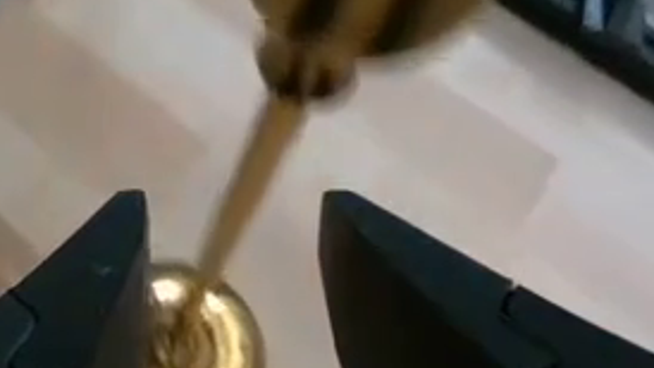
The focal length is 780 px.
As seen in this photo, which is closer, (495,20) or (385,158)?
(385,158)

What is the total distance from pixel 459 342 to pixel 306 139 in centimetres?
24.4

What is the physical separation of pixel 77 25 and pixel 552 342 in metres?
0.273

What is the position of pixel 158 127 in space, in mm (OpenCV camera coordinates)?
(-66, -22, 297)

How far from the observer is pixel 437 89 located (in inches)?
13.38

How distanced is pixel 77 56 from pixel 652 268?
0.241 metres

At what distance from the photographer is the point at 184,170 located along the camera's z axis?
0.965 feet

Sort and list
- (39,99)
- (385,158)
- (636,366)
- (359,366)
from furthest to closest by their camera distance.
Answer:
(385,158) > (39,99) > (359,366) > (636,366)

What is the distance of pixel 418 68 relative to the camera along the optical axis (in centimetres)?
34.1

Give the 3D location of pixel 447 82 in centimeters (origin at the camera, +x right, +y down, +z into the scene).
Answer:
(5.0, -4.4, 34.3)

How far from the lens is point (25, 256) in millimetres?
266

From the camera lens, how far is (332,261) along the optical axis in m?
0.104

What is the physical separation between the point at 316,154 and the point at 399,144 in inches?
1.39

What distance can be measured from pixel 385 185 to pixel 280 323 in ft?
0.231

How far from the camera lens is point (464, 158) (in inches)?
13.01

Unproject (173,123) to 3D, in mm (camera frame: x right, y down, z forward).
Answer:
(-61, -24, 300)

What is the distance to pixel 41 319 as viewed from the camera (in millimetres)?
67

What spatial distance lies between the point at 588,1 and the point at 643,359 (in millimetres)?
313

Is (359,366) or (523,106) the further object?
(523,106)

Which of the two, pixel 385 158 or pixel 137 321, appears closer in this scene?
pixel 137 321

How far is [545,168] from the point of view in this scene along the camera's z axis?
339 mm

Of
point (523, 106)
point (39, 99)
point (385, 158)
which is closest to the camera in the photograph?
point (39, 99)

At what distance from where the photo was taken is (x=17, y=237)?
267 mm
